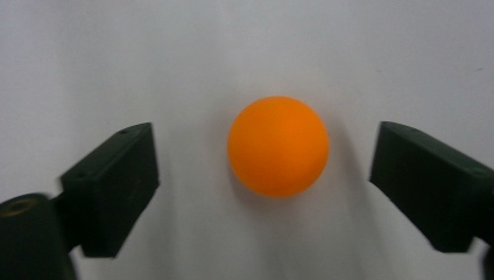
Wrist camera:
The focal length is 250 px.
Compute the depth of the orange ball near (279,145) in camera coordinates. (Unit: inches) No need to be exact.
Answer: 3
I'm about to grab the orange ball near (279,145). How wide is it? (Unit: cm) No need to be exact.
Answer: 4
